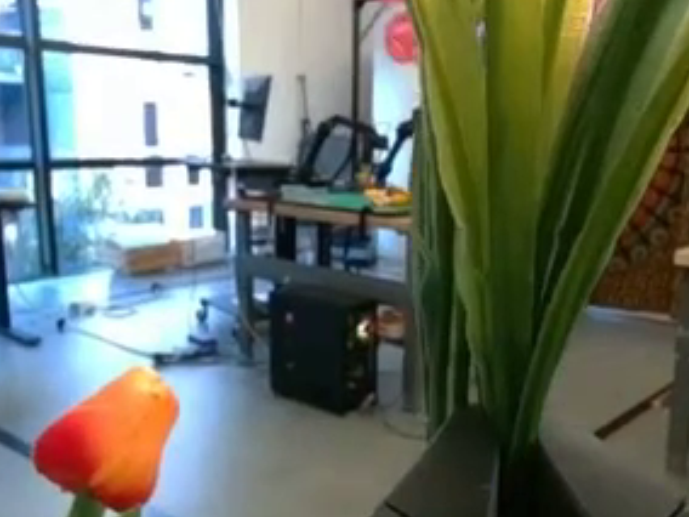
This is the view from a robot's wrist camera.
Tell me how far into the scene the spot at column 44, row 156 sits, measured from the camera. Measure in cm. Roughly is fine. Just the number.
508
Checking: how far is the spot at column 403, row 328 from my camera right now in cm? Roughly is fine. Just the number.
357
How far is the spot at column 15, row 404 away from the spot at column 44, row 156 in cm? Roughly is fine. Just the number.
197
